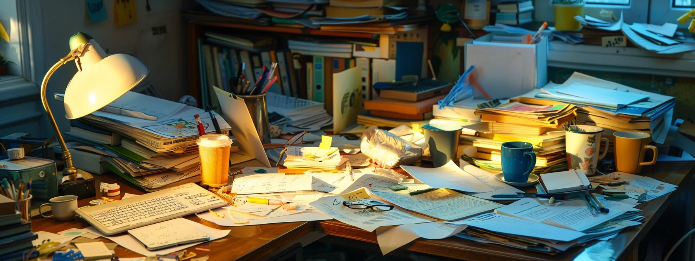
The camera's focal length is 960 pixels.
**Question:** Actual length of the printed document @ (559, 213), please. Report lengths in m.
**Answer:** 0.29

**Question:** If you measured the pile of notebooks @ (146, 139) with a tape, what would you get along its longest side in m?
**Answer:** 0.41

**Question:** What's the depth of the desk lamp in this frame in m?
**Answer:** 2.20

